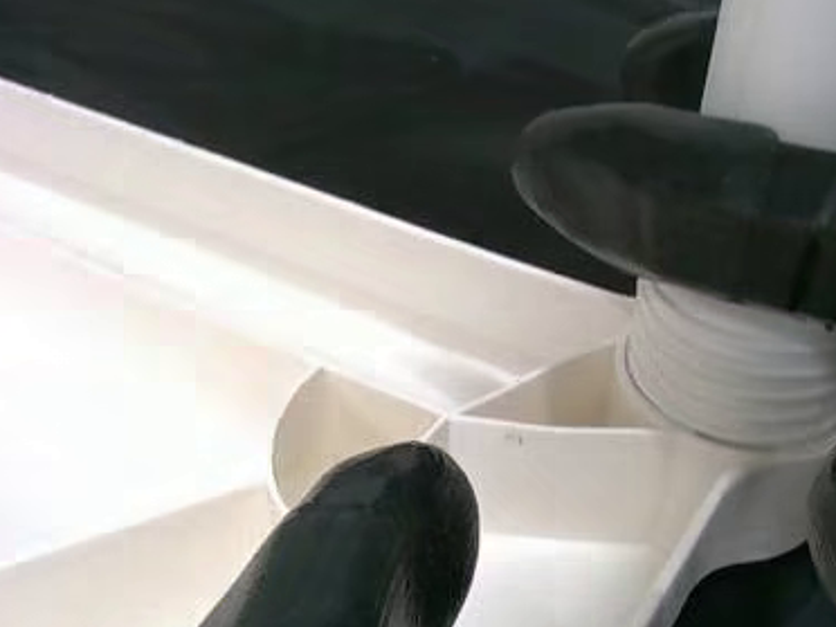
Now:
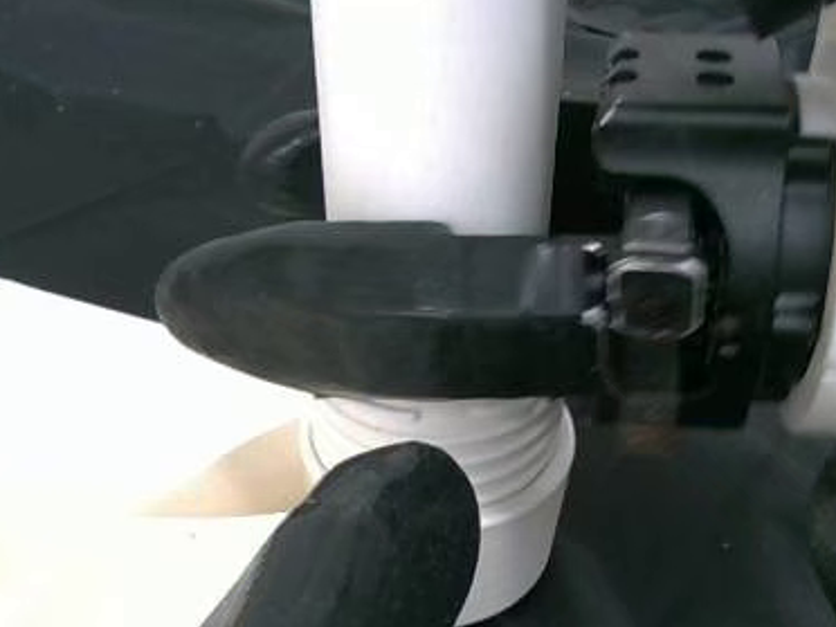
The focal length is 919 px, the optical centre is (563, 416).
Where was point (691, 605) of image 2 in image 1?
out of view
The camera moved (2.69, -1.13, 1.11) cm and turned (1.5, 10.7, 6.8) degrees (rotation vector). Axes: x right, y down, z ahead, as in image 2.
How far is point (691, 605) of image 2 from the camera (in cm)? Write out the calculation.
Same point in image 1: out of view, so can't triangulate
Depth by eye ≈ 20.3 cm
